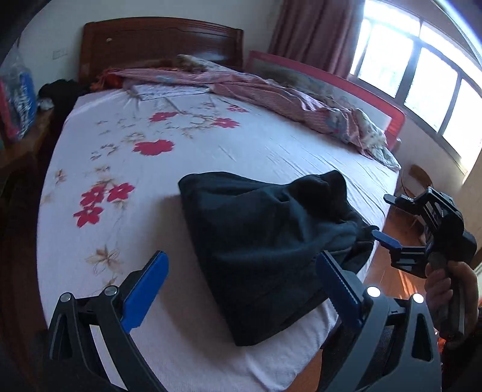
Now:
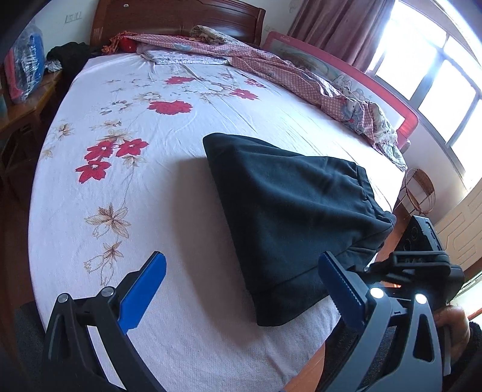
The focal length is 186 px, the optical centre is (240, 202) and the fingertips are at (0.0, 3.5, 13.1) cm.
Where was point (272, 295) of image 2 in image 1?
[247, 314]
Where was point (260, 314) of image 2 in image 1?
[237, 335]
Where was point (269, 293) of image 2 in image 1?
[244, 312]
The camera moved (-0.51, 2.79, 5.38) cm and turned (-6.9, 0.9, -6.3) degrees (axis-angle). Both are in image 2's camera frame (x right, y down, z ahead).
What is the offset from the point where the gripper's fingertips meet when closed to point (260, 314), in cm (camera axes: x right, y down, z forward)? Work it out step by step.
Same point in image 1: (237, 335)
Lens distortion: too large to triangulate
Depth ≈ 16.6 cm
Right of the camera ≈ 2.1 cm
Down from the camera ≈ 11.6 cm
Offset = (right, down, depth) - fingertips = (2.1, 11.6, 16.6) - (0.0, 3.5, 13.1) = (2.1, 8.1, 3.5) cm
Is that point where the fingertips would close? no
